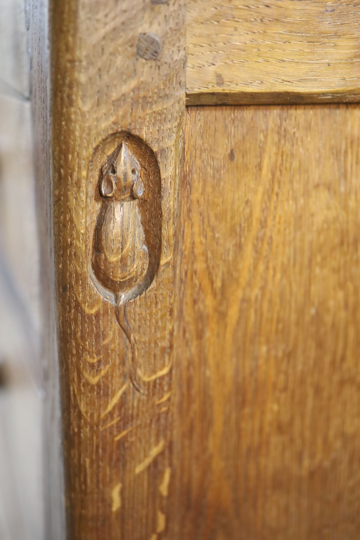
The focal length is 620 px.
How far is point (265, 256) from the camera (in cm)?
30.2
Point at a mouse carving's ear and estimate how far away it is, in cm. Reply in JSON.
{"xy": [108, 181], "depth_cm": 25.4}
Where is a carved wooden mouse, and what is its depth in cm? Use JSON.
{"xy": [121, 237], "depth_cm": 26.1}
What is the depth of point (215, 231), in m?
0.294
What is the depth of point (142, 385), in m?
0.280
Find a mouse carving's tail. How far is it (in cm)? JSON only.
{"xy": [130, 337], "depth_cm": 27.3}
